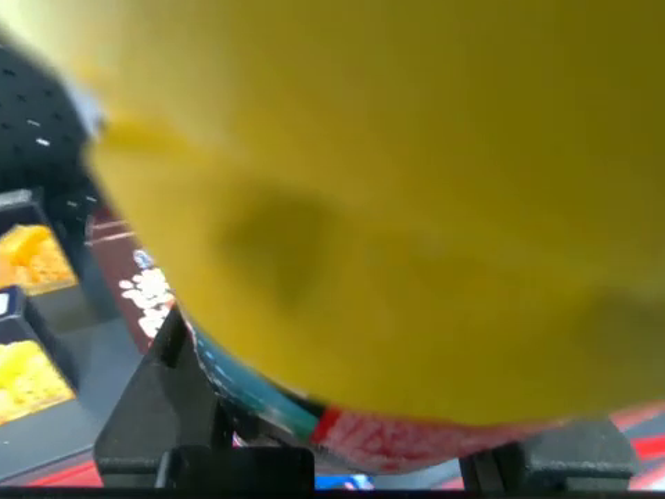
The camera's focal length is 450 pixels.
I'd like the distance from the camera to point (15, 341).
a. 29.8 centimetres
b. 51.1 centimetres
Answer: a
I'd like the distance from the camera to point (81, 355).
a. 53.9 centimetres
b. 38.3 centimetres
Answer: b
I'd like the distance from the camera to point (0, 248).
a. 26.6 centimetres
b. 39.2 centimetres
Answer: b
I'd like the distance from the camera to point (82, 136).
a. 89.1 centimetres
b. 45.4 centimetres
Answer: b
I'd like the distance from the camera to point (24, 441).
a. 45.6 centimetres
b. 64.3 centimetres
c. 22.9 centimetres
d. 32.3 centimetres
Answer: d
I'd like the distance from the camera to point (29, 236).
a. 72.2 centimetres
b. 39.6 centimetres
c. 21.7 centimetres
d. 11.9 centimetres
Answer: b
